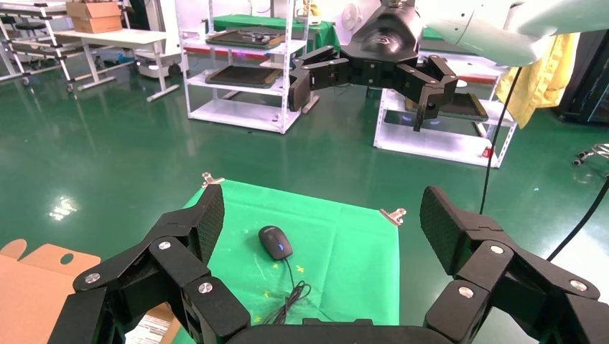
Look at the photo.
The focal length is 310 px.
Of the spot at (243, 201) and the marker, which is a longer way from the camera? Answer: Not in this picture.
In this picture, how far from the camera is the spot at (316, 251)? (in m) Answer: About 0.735 m.
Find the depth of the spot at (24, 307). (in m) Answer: About 0.590 m.
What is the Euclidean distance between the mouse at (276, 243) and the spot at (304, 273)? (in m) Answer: About 0.091 m.
